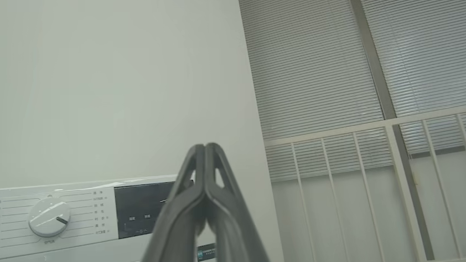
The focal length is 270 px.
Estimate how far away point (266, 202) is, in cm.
124.5
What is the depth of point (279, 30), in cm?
201.5
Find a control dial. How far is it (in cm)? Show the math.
Location: (48, 217)
Endpoints: (48, 198), (48, 237)
Span in the image = 237 − 198 = 39 px
Real span ≈ 5.9 cm
Depth = focal length × real span ÷ span in the image = 270 × 5.9 ÷ 39 = 40.8 cm
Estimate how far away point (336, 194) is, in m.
1.814
